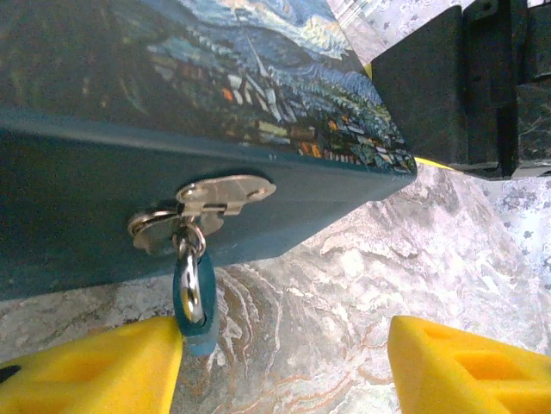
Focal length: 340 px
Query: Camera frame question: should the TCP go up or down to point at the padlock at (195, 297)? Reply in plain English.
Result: To line up on the padlock at (195, 297), the camera view shows the gripper should go up.
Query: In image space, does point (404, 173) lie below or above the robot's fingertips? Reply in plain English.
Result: Point (404, 173) appears above the robot's fingertips in the picture.
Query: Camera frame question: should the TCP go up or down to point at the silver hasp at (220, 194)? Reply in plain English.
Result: To line up on the silver hasp at (220, 194), the camera view shows the gripper should go up.
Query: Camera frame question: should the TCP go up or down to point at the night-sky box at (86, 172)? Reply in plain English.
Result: To line up on the night-sky box at (86, 172), the camera view shows the gripper should go up.
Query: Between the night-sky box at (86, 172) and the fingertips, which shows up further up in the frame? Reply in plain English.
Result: The night-sky box at (86, 172) is further up in the frame.
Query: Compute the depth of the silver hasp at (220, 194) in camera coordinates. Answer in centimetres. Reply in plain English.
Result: The depth of the silver hasp at (220, 194) is 6.8 centimeters.
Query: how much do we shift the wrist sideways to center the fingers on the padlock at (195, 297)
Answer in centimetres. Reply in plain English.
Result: Measured sideways from the fingers, the position of the padlock at (195, 297) is 2.0 centimeters left.
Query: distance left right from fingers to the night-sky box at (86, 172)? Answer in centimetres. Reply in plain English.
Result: To line the gripper up with the night-sky box at (86, 172), it needs to move 2.9 centimeters left.
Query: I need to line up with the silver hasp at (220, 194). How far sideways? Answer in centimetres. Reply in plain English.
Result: The lateral offset of the silver hasp at (220, 194) from the gripper fingertips is 1.3 centimeters left.
